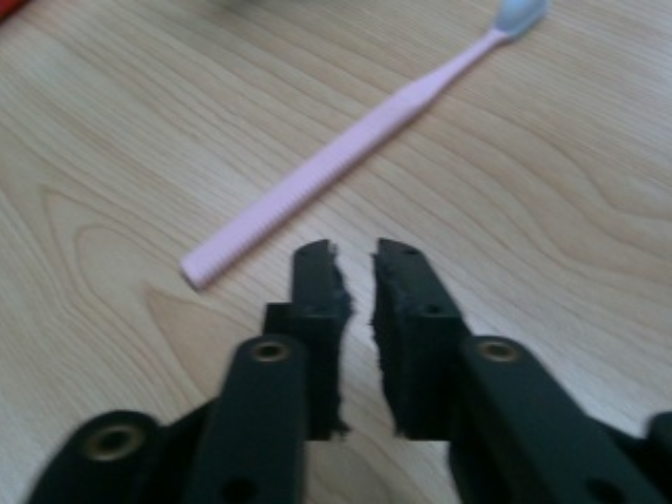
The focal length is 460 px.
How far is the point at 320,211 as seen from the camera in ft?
0.541

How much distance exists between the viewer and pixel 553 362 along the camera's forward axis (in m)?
0.135

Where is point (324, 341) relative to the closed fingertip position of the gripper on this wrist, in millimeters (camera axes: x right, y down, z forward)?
(-5, 8, -39)

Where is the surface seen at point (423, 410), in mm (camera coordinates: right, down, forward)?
(14, 27, 77)

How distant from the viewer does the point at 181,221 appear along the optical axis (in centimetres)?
16.8

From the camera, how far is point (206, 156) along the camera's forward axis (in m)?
0.181

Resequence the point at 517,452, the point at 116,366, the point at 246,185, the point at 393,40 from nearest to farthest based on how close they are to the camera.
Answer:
the point at 517,452 < the point at 116,366 < the point at 246,185 < the point at 393,40

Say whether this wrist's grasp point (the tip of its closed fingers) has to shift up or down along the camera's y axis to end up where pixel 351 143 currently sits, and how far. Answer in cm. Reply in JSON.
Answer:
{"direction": "up", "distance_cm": 4.8}

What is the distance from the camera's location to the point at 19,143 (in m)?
0.194

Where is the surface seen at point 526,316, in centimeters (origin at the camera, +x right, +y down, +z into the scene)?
(5.8, 2.0, 14.1)

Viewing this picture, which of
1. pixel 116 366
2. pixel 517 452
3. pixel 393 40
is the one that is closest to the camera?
pixel 517 452

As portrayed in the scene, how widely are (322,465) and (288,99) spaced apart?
0.459ft

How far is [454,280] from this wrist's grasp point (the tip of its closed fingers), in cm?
5.0

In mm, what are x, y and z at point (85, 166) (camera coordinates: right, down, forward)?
(-105, -35, 185)

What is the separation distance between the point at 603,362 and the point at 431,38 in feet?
0.476

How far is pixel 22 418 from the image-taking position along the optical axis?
0.140 meters

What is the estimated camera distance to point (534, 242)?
0.499 ft

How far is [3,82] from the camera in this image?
21.5 cm

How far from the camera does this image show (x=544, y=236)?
0.502 feet

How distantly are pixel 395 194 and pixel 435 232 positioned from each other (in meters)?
0.020

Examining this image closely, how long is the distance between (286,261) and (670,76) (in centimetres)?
16.2

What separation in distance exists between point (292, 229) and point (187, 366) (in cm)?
5.8

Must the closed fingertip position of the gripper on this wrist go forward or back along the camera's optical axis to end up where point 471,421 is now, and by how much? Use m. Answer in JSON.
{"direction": "back", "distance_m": 0.043}

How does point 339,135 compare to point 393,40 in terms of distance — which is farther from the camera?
point 393,40

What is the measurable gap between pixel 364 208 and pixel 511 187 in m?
0.052

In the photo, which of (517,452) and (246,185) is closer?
(517,452)

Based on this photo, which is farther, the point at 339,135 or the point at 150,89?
the point at 150,89
